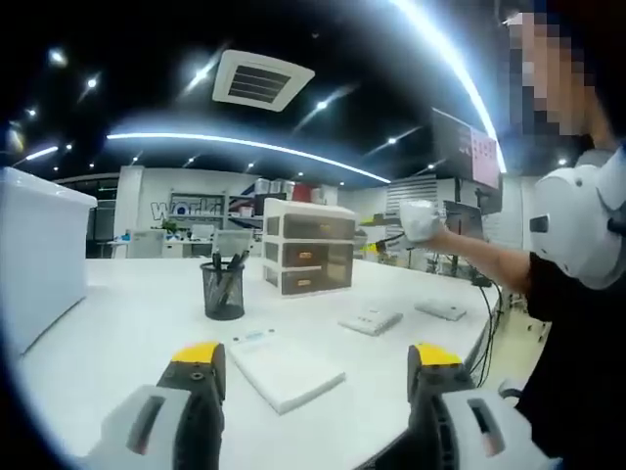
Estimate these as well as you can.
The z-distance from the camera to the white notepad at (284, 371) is 195 mm.
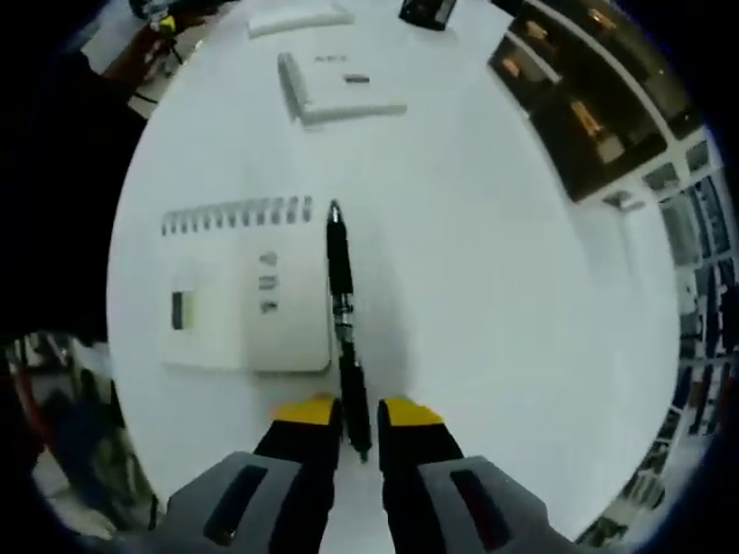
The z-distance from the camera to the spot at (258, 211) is 129 mm.
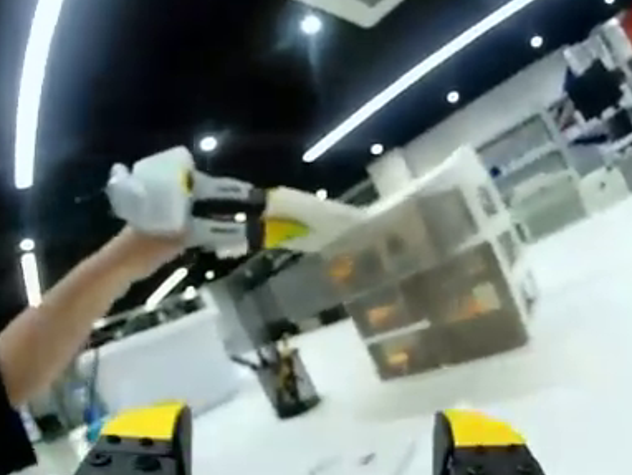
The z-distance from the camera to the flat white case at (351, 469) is 254 mm.
